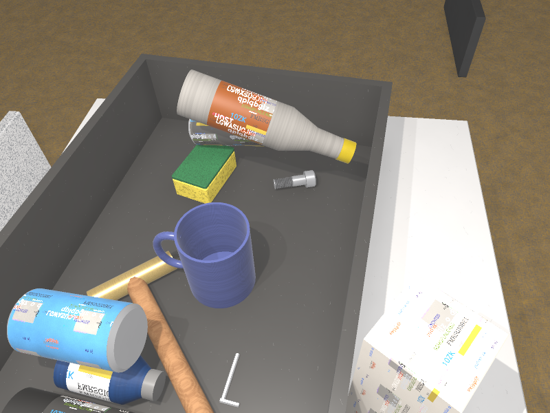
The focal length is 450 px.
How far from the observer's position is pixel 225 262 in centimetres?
49.3

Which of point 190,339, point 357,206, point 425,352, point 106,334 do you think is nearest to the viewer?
point 425,352

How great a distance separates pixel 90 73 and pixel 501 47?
86.40 inches

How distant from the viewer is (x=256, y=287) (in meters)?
0.583

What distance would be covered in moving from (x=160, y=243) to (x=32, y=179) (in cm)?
150.1

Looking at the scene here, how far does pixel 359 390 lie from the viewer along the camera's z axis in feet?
1.305

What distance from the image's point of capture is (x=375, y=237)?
631 millimetres

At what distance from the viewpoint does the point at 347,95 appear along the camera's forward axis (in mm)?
683

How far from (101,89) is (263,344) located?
211.7 cm

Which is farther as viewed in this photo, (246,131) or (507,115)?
(507,115)

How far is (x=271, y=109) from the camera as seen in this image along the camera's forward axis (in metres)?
0.566

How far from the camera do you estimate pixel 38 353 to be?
0.446 meters

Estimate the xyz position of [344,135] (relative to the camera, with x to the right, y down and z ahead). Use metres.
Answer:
(0.114, -0.115, 0.742)

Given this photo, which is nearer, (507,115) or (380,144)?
(380,144)

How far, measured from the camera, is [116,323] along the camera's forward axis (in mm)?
423

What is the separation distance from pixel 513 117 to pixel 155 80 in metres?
1.841

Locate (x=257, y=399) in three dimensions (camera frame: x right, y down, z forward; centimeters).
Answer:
(-1.9, 20.9, 49.3)
